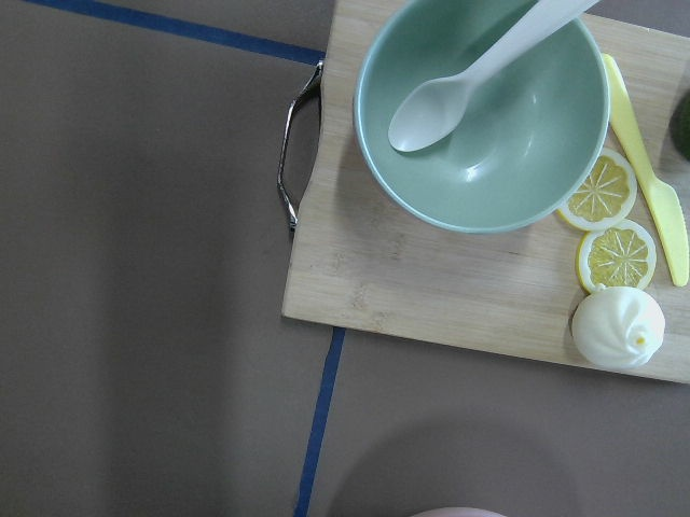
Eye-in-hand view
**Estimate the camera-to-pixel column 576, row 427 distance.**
About 373 mm from the camera.

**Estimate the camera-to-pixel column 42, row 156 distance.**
About 334 mm from the camera.

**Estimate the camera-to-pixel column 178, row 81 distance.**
About 333 mm from the camera.

